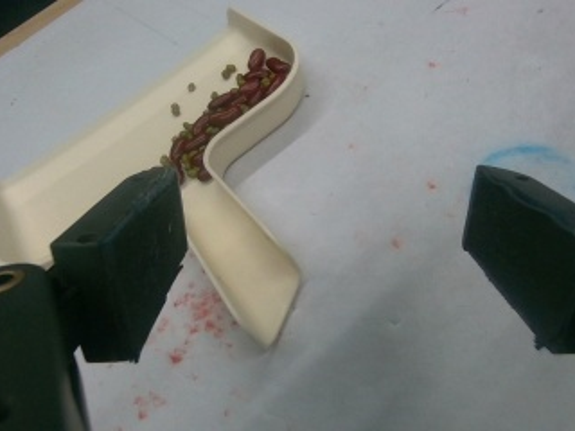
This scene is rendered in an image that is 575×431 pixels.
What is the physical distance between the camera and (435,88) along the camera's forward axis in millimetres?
181

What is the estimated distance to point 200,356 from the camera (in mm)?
146

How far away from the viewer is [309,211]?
166 mm

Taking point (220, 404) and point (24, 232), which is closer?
point (220, 404)

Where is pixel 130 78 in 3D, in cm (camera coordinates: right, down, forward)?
(-10.4, -9.1, 26.3)

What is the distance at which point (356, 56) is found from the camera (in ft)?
0.683

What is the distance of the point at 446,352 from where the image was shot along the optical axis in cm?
12.3

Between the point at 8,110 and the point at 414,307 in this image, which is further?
the point at 8,110

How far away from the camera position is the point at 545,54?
0.565ft

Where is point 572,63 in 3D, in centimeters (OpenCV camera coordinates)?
(12.6, -6.7, 16.5)

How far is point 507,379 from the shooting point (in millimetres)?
114

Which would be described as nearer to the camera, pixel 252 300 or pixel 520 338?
pixel 520 338

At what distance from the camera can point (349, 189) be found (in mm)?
166

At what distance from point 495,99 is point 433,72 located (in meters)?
0.033

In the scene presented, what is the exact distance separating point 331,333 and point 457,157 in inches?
3.48

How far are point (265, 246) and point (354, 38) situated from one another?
0.437 feet

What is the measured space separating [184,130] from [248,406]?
0.142m
